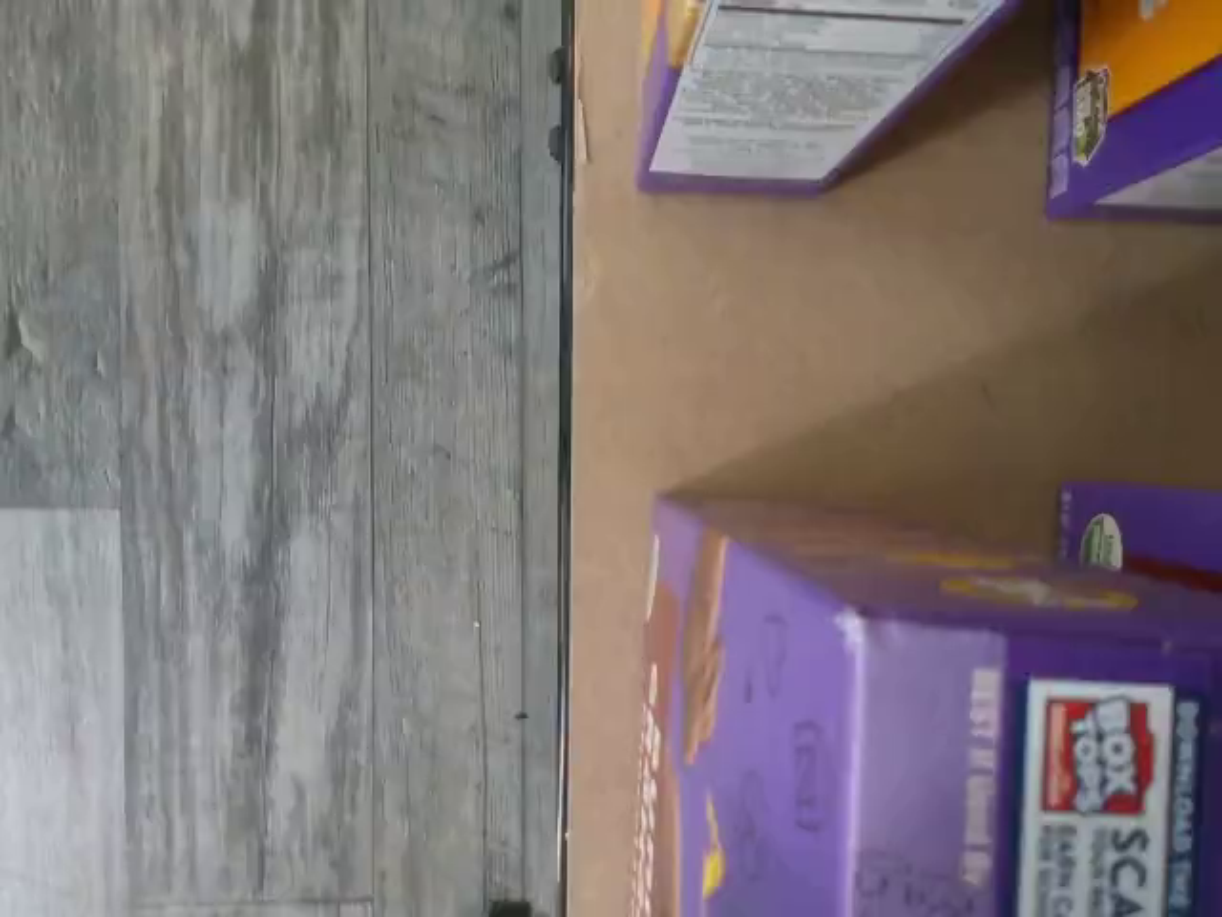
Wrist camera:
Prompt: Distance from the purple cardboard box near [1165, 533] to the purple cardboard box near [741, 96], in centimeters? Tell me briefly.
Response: About 13.0 cm apart.

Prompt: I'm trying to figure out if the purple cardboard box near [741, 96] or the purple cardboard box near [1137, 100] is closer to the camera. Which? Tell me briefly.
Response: Closer: the purple cardboard box near [741, 96]

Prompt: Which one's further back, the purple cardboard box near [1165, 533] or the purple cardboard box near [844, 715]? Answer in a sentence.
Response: It's the purple cardboard box near [1165, 533].

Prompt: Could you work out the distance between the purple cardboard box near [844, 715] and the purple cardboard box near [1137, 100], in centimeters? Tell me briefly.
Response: About 20.3 cm apart.

